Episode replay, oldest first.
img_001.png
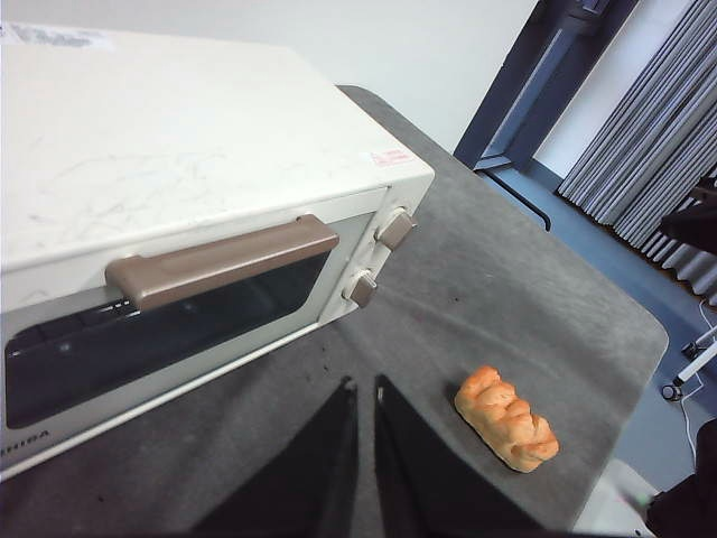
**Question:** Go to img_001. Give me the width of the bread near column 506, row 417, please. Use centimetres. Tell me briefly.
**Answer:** That'd be about 5.6 cm.

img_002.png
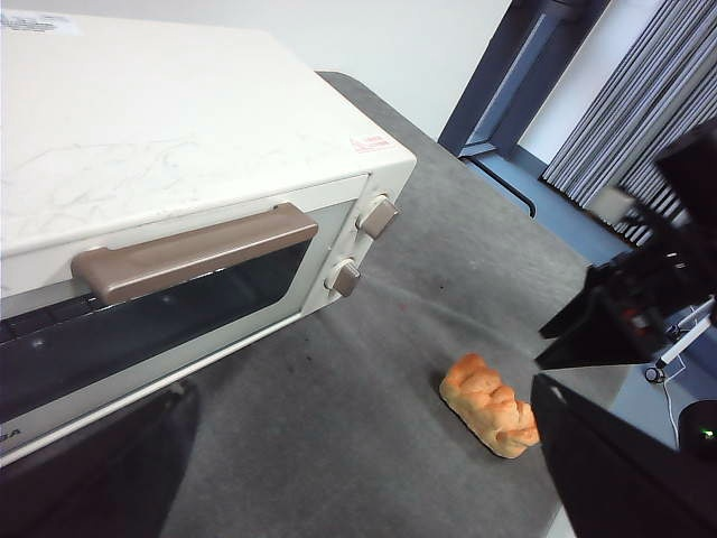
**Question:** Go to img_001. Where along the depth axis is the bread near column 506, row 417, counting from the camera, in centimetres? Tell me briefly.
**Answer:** Around 47.7 cm.

